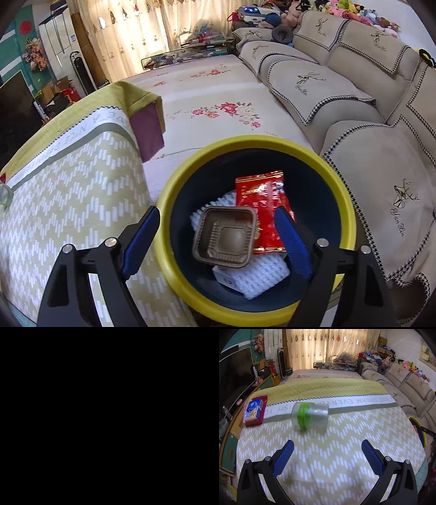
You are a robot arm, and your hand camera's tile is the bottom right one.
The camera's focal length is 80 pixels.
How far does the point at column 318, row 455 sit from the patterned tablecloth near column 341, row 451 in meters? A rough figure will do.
Going straight from the patterned tablecloth near column 341, row 451 to the point at column 318, row 455 covers 0.04 m.
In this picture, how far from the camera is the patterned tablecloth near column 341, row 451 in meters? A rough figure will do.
Relative to the camera, the patterned tablecloth near column 341, row 451 sits at a depth of 0.15 m.
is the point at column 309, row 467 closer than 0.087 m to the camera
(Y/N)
N
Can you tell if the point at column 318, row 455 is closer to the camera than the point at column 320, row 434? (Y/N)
Y
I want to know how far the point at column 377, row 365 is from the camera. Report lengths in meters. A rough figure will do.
From the lens, the point at column 377, row 365 is about 1.53 m away.
